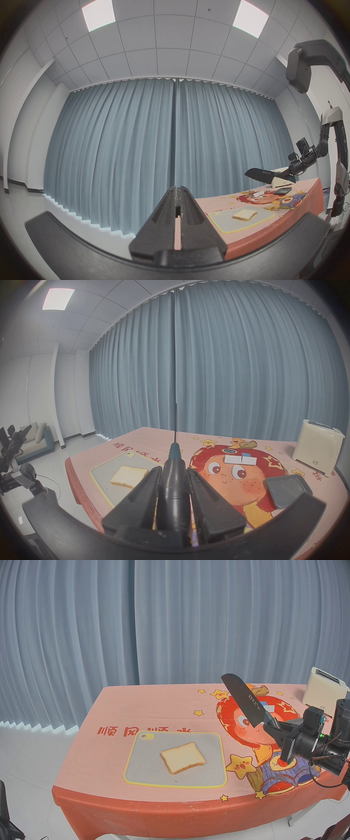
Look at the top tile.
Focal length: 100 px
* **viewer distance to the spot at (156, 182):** 114.3 centimeters
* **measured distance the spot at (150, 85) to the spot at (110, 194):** 203.6 centimeters
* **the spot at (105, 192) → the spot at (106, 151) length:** 59.7 centimeters
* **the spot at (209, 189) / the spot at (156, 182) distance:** 72.4 centimeters
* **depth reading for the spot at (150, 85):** 175.4 centimeters
